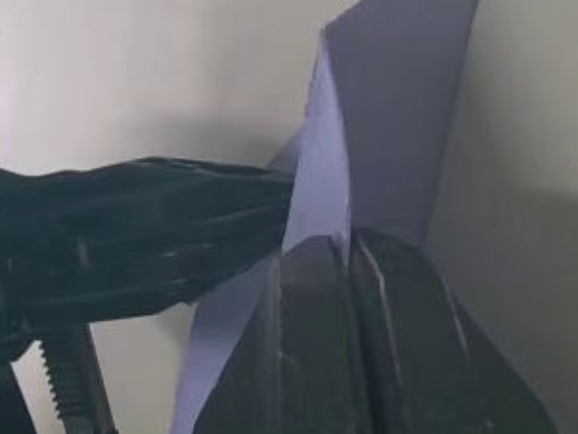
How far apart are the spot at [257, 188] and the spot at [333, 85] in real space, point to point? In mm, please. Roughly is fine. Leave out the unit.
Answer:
49
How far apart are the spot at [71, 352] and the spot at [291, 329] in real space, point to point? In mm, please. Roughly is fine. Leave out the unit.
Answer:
125
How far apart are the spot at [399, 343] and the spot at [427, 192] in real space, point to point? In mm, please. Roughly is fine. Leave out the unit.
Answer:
49
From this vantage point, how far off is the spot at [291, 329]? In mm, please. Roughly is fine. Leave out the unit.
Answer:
71
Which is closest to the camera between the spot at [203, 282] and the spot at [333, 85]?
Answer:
spot at [333, 85]
